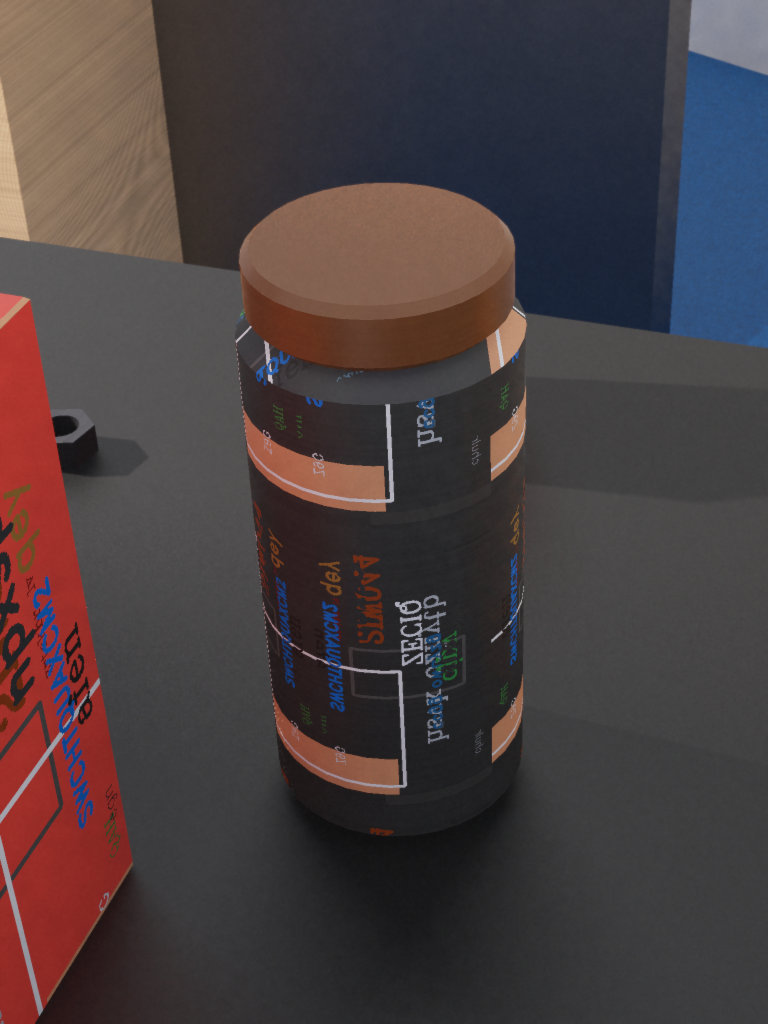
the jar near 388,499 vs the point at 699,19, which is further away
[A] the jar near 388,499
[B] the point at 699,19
B

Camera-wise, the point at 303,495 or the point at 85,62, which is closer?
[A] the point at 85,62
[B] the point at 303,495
B

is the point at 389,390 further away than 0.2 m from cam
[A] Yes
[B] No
A

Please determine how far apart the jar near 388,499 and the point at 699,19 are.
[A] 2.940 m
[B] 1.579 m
A

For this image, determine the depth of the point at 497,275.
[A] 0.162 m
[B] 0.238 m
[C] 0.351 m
C

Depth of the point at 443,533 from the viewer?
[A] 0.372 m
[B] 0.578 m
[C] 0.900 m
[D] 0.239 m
A

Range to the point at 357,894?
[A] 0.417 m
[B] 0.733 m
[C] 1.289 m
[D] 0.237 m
A

